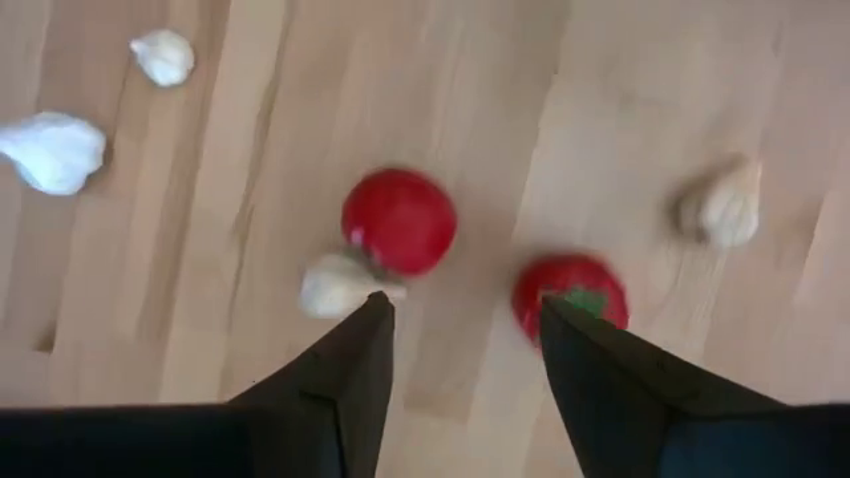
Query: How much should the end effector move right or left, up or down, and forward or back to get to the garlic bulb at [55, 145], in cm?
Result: Left 26.0 centimetres, up 1.6 centimetres, forward 19.3 centimetres.
